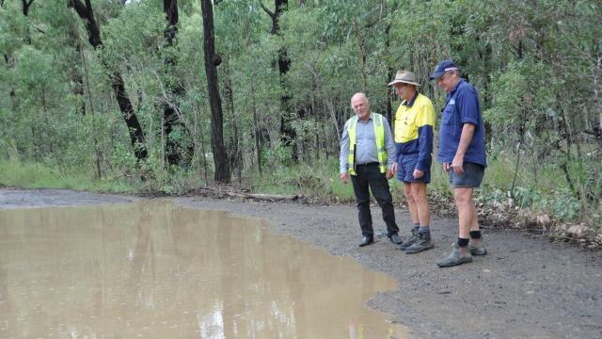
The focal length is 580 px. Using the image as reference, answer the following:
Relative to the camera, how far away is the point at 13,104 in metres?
25.2

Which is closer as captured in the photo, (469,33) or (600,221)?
(600,221)

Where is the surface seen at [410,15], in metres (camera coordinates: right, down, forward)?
(2.01, -2.83, 10.60)

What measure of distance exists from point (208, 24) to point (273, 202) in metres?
5.46

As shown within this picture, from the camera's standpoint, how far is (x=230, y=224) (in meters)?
9.84

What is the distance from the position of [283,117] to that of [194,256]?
33.2 ft

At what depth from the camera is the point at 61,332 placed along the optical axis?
4.55 metres

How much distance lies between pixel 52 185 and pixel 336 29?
11612 millimetres

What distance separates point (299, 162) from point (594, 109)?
9761 mm

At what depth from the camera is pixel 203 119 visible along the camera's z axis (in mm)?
17016

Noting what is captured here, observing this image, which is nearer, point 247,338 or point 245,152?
point 247,338

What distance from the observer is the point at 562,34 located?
22.0 feet

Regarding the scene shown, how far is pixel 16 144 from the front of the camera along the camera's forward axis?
82.4 ft

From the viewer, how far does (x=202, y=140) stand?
1664 centimetres

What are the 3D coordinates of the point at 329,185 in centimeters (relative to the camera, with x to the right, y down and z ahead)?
(60, 33, 1212)

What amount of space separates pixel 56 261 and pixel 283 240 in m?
2.96

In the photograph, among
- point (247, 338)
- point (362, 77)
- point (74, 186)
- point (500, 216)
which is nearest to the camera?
point (247, 338)

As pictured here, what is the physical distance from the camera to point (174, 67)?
54.2 feet

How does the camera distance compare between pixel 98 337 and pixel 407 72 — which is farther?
pixel 407 72

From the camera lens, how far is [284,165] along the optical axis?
637 inches

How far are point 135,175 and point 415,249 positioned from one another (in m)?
11.7

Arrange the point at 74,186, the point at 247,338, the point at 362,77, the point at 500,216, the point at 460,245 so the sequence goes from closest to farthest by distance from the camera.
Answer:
the point at 247,338 → the point at 460,245 → the point at 500,216 → the point at 362,77 → the point at 74,186

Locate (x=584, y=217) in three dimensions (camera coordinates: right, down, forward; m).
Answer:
(3.23, 0.55, 6.57)
